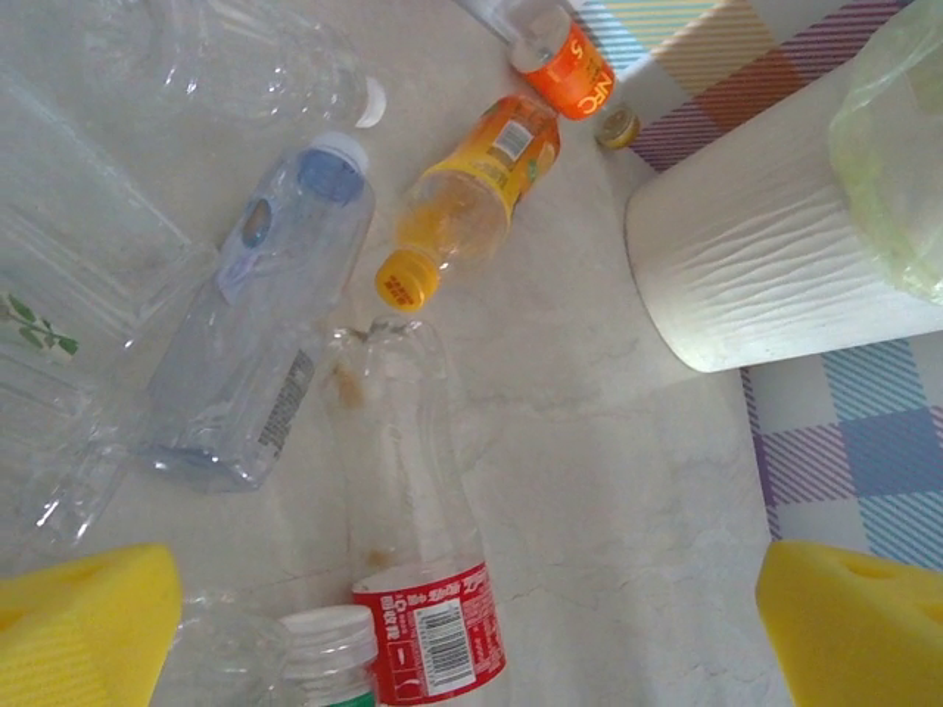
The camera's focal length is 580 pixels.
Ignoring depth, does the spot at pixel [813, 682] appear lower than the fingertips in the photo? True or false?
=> true
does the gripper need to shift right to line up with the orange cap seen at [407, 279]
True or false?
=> false
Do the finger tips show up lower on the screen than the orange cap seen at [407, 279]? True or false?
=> true
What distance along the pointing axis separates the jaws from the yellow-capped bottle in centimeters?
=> 26.4 centimeters
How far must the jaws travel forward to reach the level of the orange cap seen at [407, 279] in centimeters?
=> 21.7 centimeters
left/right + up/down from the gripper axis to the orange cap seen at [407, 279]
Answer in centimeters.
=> 2.9 centimeters to the left, 2.3 centimeters down
